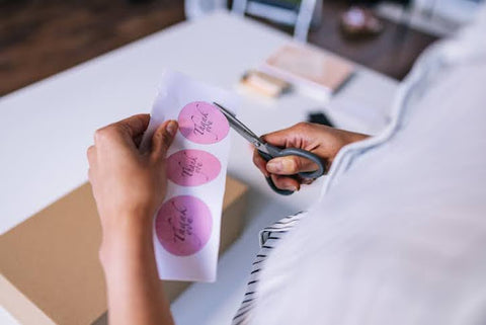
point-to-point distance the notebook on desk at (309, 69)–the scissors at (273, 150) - 21 inches.
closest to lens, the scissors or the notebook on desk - The scissors.
